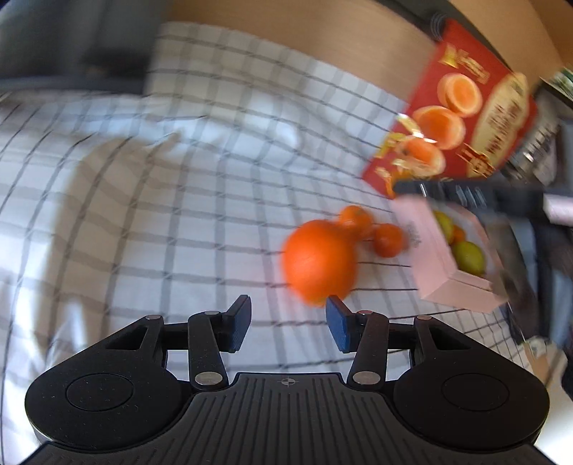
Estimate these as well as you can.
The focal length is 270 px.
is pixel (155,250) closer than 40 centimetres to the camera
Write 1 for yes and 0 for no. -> 1
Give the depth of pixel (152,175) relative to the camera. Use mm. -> 273 millimetres
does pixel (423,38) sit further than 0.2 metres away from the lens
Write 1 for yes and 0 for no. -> 1
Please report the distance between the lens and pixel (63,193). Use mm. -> 169 millimetres
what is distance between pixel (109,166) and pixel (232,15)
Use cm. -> 27.2 centimetres
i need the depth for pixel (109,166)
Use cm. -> 22.1 centimetres
